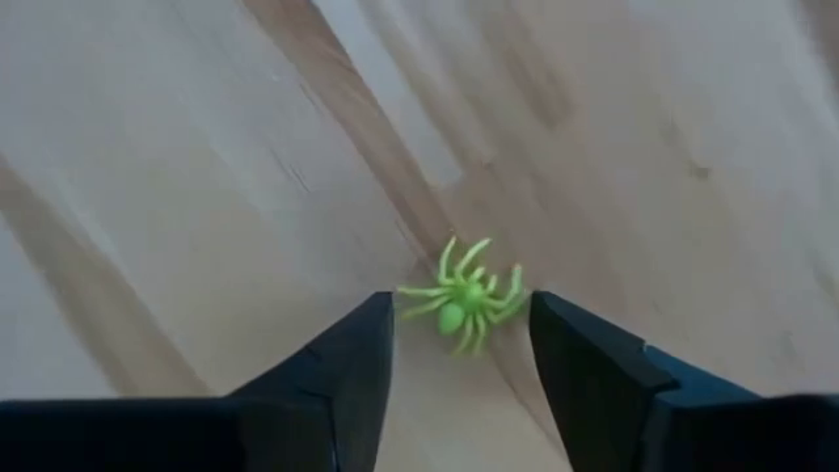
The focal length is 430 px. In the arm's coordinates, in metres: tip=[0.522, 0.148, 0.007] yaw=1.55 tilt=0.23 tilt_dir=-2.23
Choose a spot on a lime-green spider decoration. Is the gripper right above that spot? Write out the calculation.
Lime-green spider decoration: pixel (462, 302)
Where the gripper would land: (468, 302)
Offset right in the image: about -0.002 m
Offset up in the image: about 0.000 m
Image right, in the arm's axes = (cos(yaw), sin(yaw)) = (cos(1.55), sin(1.55)) = (0.021, 1.000)
Image up, in the arm's axes = (-sin(yaw), cos(yaw)) = (-1.000, 0.021)
Move = offset right * image right + offset up * image up = -0.002 * (0.021, 1.000) + 0.000 * (-1.000, 0.021) = (0.000, -0.002) m
Target = tip + move = (0.522, 0.148) + (0.000, -0.002) = (0.522, 0.146) m
Length of the move = sqrt(0.000^2 + (-0.002)^2) = 0.002 m
Lined up (within 0.02 m)? 0.002 < 0.02, so yes
